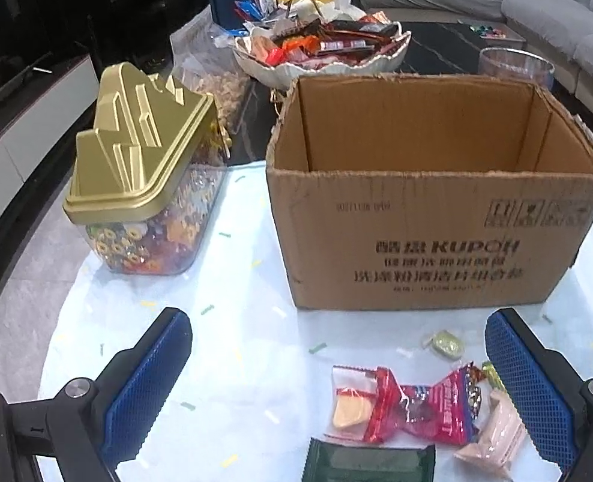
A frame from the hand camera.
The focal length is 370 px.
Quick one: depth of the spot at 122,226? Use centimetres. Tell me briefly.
Measured from the camera, the spot at 122,226 is 32.0 cm away.
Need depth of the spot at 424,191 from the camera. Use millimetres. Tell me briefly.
The camera is separated from the spot at 424,191 by 203 mm.
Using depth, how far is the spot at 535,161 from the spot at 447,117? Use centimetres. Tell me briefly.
As the crow flies, the spot at 535,161 to the spot at 447,117 is 9.7 cm.
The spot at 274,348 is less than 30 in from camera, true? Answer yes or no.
yes
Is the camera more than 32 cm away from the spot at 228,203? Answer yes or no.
yes
